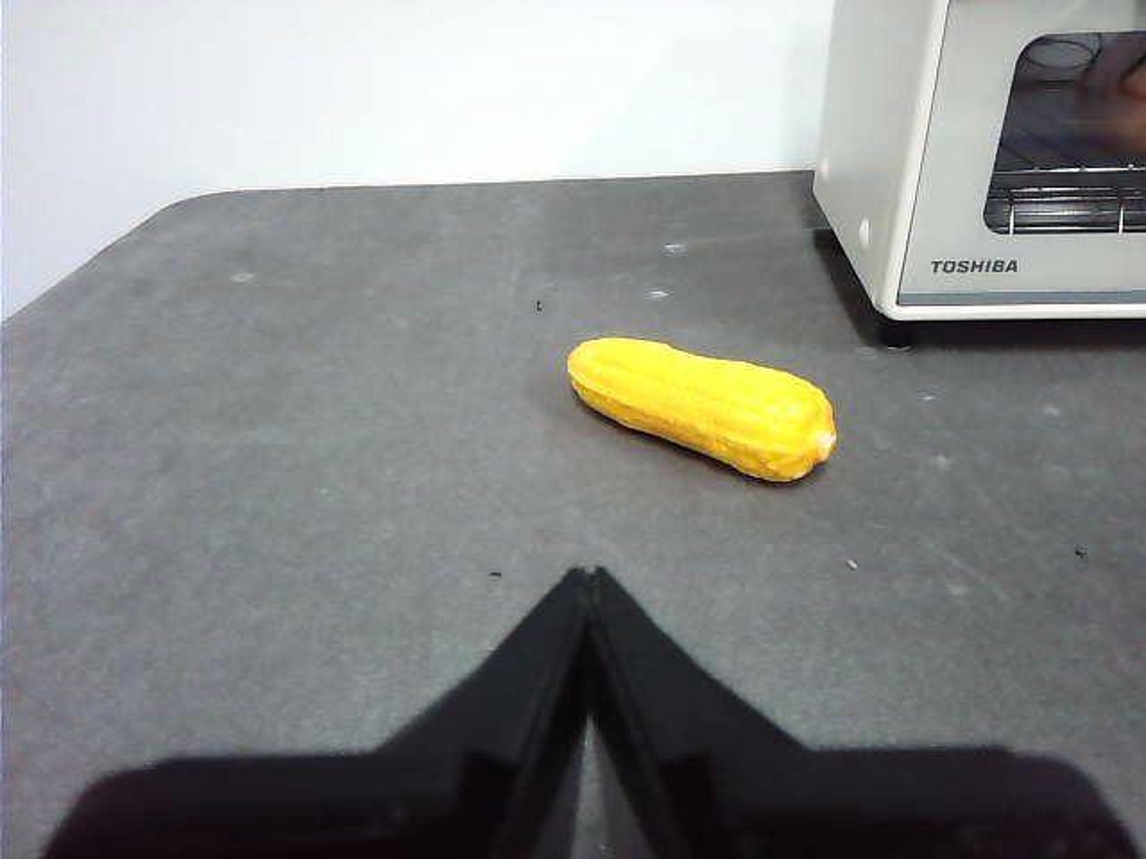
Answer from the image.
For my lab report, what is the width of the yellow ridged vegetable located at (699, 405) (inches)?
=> 1.6 in.
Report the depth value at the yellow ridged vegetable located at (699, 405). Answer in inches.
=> 13.6 in.
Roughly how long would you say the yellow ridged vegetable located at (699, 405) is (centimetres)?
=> 12.9 cm.
